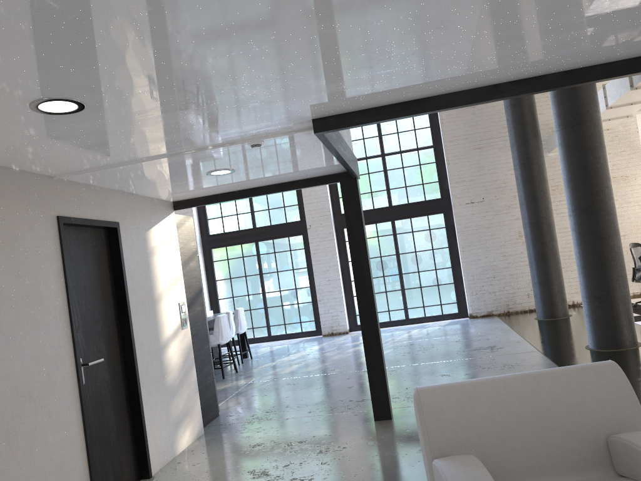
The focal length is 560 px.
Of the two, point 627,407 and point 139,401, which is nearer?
point 627,407

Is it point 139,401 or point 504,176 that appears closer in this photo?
point 139,401

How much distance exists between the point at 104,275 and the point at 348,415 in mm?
2596

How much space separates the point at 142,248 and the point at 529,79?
3.31 meters

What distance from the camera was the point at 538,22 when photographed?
88.0 inches

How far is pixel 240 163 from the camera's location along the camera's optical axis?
4.14 m

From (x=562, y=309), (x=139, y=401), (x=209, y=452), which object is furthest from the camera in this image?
(x=562, y=309)

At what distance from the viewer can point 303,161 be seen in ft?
14.5

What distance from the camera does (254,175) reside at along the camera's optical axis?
471cm

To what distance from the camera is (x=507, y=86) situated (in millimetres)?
3008

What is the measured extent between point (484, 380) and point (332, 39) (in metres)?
1.72

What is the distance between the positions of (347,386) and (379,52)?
4.92m

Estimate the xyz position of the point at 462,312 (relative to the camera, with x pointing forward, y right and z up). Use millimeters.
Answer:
(11387, 2921, -1307)

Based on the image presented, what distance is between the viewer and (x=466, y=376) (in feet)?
20.4

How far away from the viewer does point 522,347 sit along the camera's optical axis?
738cm

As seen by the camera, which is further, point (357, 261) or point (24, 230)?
point (357, 261)

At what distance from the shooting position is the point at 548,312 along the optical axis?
375 inches

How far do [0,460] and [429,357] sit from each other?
5.72 m

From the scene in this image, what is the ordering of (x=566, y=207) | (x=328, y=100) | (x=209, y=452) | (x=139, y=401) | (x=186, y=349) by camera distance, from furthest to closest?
(x=566, y=207) → (x=186, y=349) → (x=209, y=452) → (x=139, y=401) → (x=328, y=100)

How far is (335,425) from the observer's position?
5024mm

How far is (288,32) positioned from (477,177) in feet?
31.8

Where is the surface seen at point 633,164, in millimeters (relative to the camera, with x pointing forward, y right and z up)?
(10600, 5971, 1616)

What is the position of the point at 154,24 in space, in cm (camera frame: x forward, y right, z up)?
(180, -54, 73)
